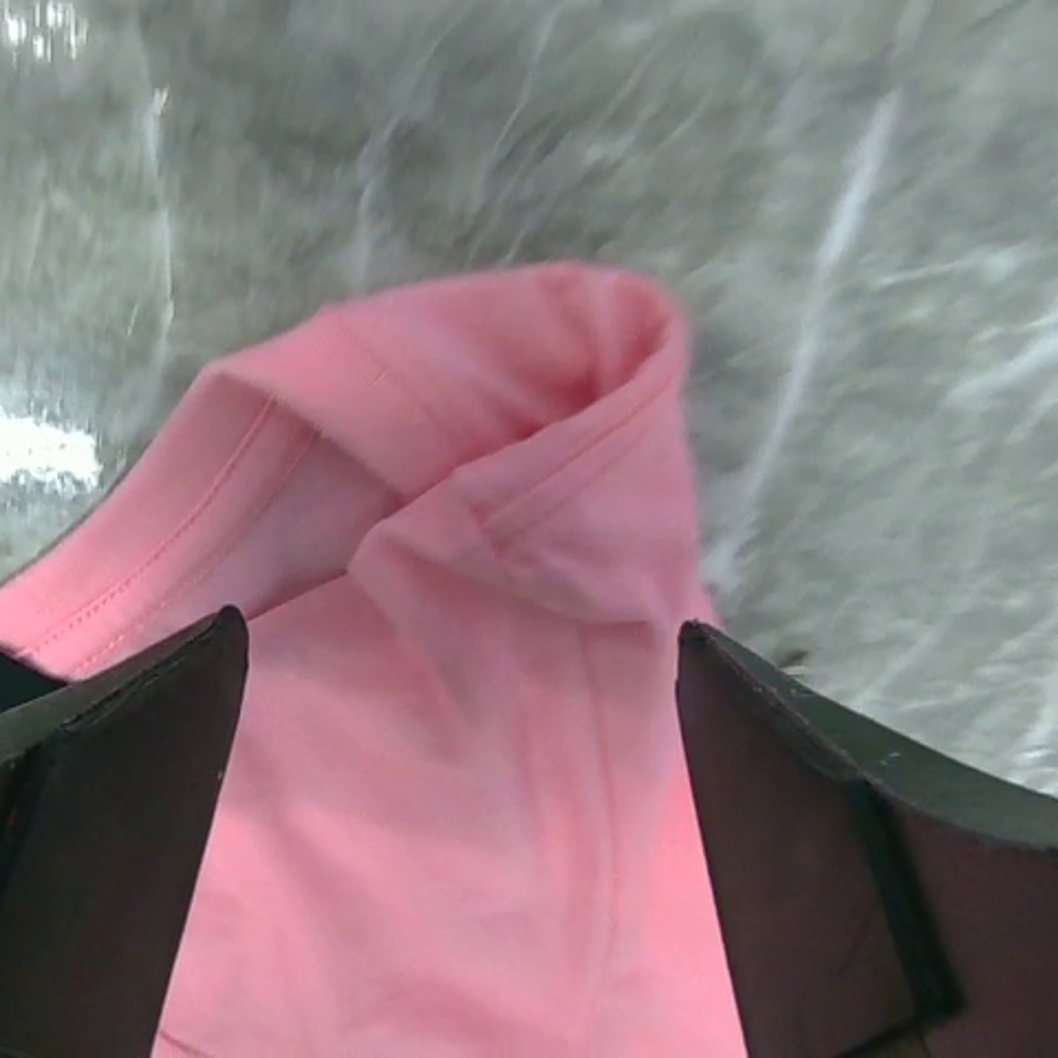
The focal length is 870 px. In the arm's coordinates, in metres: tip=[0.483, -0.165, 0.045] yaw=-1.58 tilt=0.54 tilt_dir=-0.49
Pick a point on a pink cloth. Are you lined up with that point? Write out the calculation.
Pink cloth: pixel (435, 486)
Going straight down, the gripper lands at: (431, 576)
Offset right in the image ≈ 0.001 m
Offset up in the image ≈ 0.020 m
Image right, in the arm's axes = (cos(yaw), sin(yaw)) = (cos(-1.58), sin(-1.58)) = (-0.009, -1.000)
Image up, in the arm's axes = (-sin(yaw), cos(yaw)) = (1.000, -0.009)
Move = offset right × image right + offset up × image up = 0.001 × (-0.009, -1.000) + 0.020 × (1.000, -0.009) = (0.020, -0.001) m
Goal = tip + move = (0.483, -0.165) + (0.020, -0.001) = (0.503, -0.166) m
Length of the move = √(0.020² + (-0.001)²) = 0.02002 m
Lined up (within 0.02 m)? 0.02002 ≥ 0.02, so no
